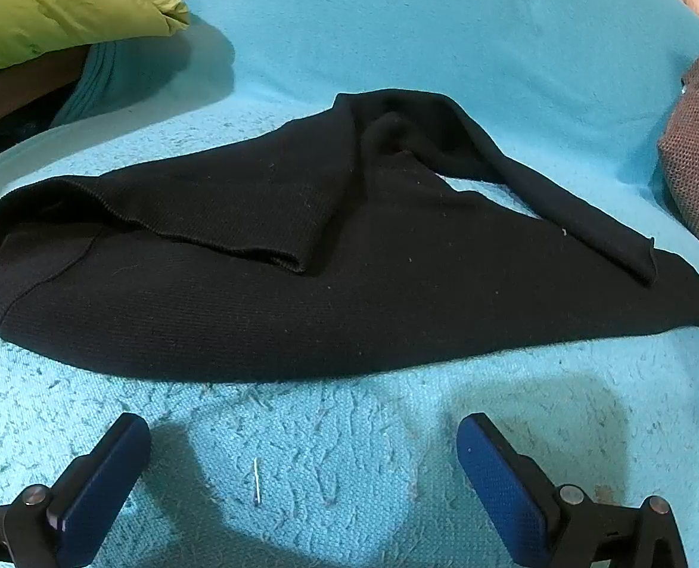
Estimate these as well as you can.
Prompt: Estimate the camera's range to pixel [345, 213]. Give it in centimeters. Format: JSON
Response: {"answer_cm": 19.9}

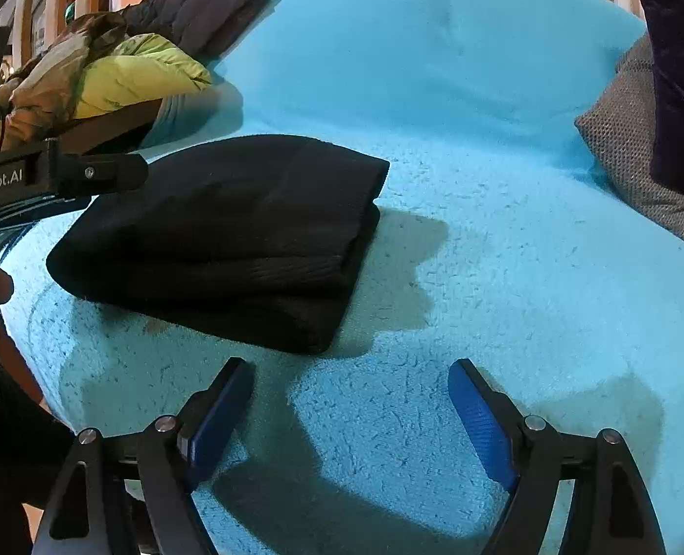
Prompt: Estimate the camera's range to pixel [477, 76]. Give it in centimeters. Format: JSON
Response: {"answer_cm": 46.4}

